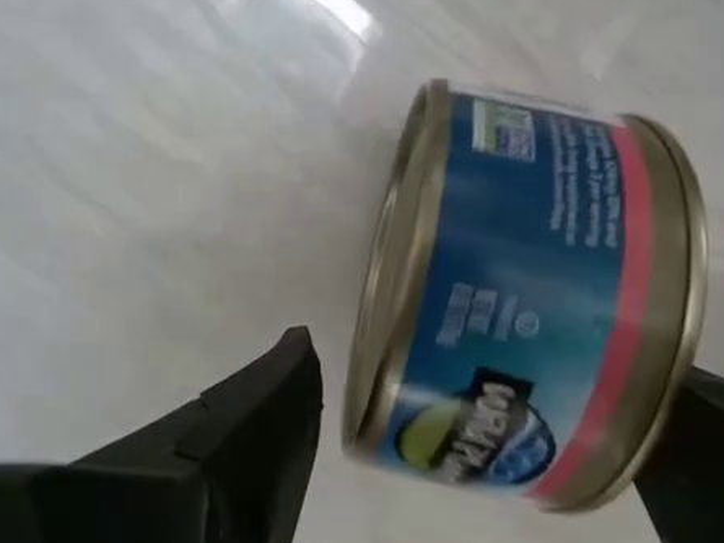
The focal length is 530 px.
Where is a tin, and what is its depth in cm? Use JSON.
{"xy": [529, 293], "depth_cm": 7.4}
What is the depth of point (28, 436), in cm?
14.6
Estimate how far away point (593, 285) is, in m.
0.07
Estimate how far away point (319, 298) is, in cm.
15.5
